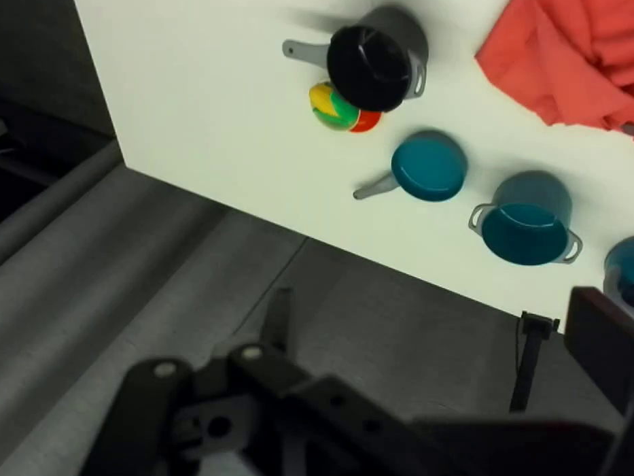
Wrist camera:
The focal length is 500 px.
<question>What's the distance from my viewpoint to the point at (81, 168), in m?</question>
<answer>Around 1.639 metres.</answer>
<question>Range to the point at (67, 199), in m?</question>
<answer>1.519 metres, roughly.</answer>
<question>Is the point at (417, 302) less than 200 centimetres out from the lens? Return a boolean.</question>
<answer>true</answer>
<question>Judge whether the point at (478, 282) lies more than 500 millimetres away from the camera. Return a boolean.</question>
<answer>true</answer>
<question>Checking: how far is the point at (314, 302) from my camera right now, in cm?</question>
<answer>Estimated at 119.5 centimetres.</answer>
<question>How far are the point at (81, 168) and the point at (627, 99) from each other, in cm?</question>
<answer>The distance is about 155.8 centimetres.</answer>
